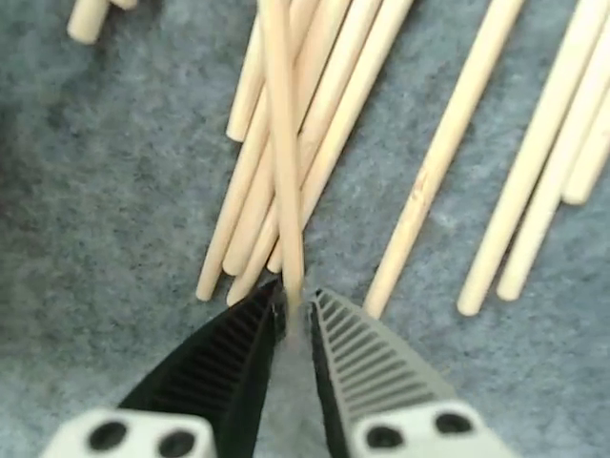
The pale wooden chopstick near column 278, row 143 and pixel column 9, row 344 differ in depth, and the closer of them is the pale wooden chopstick near column 278, row 143.
Comparing pixel column 604, row 128 with pixel column 178, row 324, the object at greater depth is pixel column 178, row 324.
From the viewpoint of this photo, pixel column 413, row 144 is 10.2 cm away.
